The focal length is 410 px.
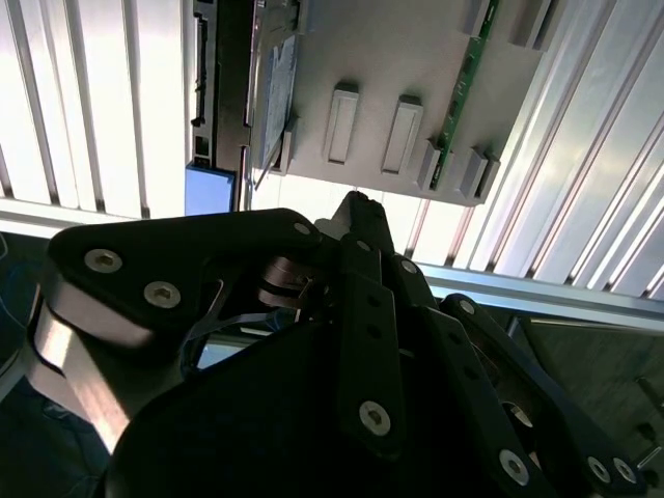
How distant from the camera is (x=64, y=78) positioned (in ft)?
0.99

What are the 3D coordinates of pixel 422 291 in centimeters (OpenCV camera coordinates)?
(2.6, 1.3, 11.6)

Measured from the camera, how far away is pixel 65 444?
6.038 feet

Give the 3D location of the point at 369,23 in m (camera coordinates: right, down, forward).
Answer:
(0.026, -0.147, 0.269)

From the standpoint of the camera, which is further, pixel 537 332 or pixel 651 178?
pixel 537 332

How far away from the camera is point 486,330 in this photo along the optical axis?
111 millimetres

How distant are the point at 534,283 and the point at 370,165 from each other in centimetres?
20.2

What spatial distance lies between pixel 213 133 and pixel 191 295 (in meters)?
0.11

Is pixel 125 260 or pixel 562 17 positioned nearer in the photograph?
pixel 125 260

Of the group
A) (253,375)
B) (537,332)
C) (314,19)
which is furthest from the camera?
(537,332)

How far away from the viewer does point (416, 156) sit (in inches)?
12.36

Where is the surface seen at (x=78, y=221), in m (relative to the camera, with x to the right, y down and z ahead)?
(-0.228, -0.023, 0.368)

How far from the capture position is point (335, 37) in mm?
274

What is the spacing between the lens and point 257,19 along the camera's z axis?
146 mm

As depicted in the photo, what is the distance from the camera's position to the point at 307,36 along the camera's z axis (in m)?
0.27

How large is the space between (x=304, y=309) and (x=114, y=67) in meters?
0.28

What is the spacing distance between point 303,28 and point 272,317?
202mm

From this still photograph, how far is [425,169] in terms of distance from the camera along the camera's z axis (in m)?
0.31

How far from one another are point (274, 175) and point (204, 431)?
0.956 ft

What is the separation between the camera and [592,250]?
1.199 ft

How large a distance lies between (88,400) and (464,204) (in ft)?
1.03

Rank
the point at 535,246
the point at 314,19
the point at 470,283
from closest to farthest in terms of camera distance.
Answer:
the point at 314,19 → the point at 535,246 → the point at 470,283

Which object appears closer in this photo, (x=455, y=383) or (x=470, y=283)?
(x=455, y=383)
